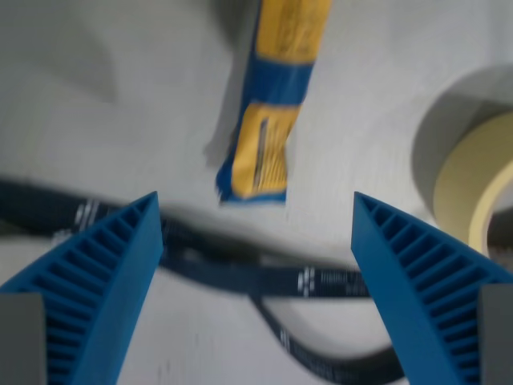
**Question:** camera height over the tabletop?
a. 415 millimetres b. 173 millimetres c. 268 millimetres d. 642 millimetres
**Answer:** c.

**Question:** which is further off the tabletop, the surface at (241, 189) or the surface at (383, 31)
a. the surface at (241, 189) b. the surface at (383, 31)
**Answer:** a.

